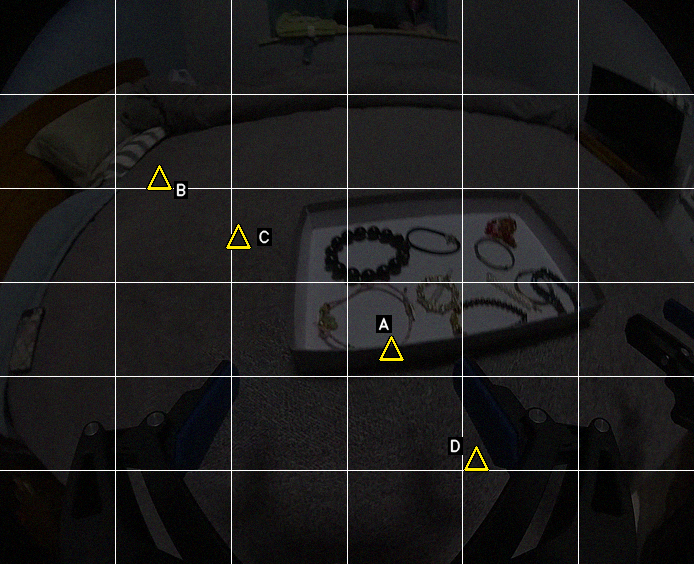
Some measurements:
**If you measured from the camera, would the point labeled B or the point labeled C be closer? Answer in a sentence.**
Measured from the camera, the closer of the point labeled B and the point labeled C is the point labeled C.

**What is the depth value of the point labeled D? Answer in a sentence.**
The point labeled D appears at a camera distance of 14.9 cm.

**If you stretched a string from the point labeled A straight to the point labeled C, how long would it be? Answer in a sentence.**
As the crow flies, the point labeled A to the point labeled C is 24.8 cm.

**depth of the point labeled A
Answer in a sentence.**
In this image, the depth of the point labeled A is roughly 16.9 cm.

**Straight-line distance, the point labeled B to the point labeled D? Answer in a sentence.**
The point labeled D lies at a distance from the point labeled B of about 77.9 cm.

